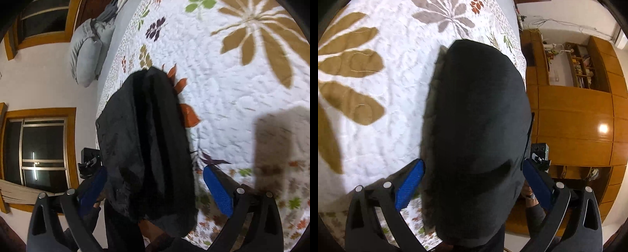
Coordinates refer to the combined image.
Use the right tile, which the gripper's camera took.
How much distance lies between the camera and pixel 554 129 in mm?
1373

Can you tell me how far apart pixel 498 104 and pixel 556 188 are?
8.3cm

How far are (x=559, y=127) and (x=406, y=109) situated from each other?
5.789ft

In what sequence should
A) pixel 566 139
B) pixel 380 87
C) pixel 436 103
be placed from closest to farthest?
pixel 380 87 → pixel 436 103 → pixel 566 139

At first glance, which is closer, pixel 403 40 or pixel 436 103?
pixel 403 40

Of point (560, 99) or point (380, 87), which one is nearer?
point (380, 87)

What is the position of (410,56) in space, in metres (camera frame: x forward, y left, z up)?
(0.082, 0.055, 0.061)

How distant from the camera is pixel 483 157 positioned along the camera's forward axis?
0.10 metres

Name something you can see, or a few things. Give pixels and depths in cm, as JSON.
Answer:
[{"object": "quilt", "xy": [381, 108], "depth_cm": 7.0}, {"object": "wardrobe", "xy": [576, 124], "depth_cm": 121.2}, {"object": "pants", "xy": [475, 124], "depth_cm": 9.7}]

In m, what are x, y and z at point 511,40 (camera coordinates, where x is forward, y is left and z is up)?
(0.374, -0.155, 0.349)

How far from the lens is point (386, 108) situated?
0.07 metres

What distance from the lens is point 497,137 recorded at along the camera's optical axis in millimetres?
101

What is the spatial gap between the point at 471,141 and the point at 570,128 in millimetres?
1789

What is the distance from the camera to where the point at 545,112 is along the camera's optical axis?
142.9 cm

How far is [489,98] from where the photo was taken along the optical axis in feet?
0.32

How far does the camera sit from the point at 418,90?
96 millimetres

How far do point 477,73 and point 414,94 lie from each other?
58mm

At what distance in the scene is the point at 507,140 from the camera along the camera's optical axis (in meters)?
0.11
